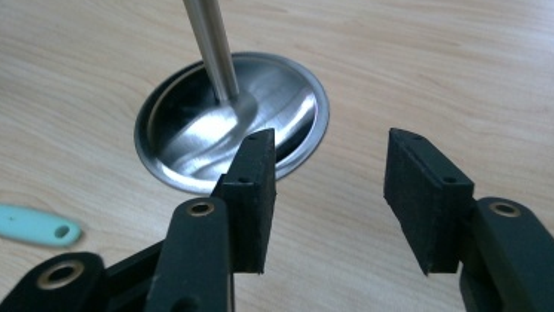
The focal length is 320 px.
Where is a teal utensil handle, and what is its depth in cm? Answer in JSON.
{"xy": [25, 225], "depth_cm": 18.7}
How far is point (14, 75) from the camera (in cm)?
29.2
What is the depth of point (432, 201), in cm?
7.3
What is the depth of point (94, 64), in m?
0.30
